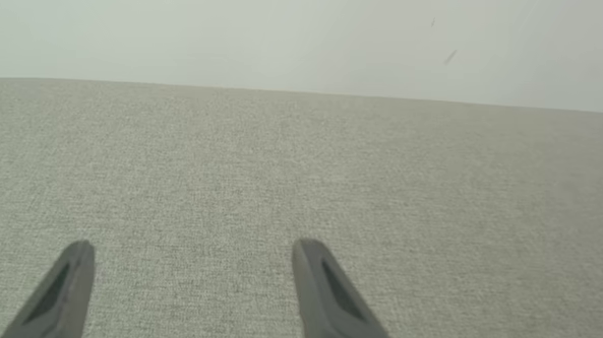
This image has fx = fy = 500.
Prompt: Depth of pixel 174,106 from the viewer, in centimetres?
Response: Approx. 39.2cm

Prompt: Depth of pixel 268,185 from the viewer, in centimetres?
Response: Approx. 29.4cm

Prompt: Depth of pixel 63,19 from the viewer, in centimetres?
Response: Approx. 57.6cm

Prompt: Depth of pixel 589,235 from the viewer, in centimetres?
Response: Approx. 29.9cm

